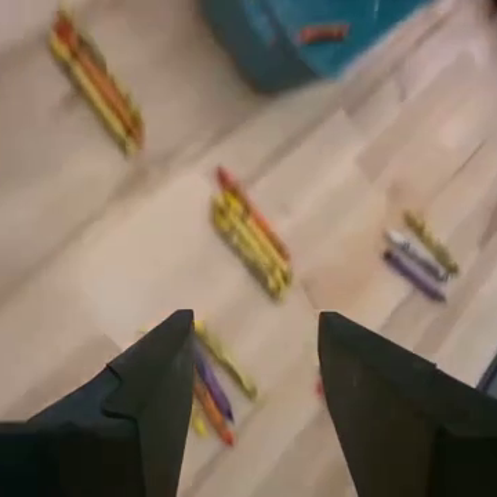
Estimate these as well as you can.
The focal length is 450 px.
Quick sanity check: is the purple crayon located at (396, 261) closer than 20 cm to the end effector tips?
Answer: Nope.
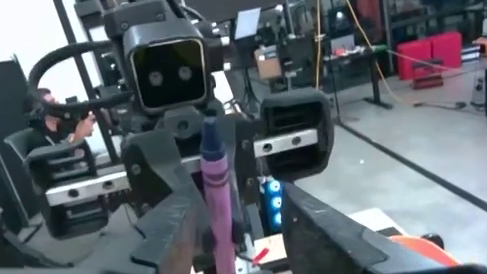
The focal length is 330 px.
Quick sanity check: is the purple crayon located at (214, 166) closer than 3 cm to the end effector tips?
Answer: Yep.
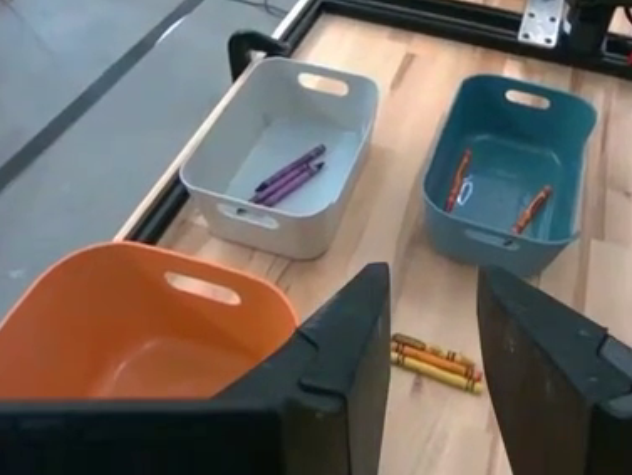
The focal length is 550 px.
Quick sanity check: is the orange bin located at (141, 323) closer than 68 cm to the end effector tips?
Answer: Yep.
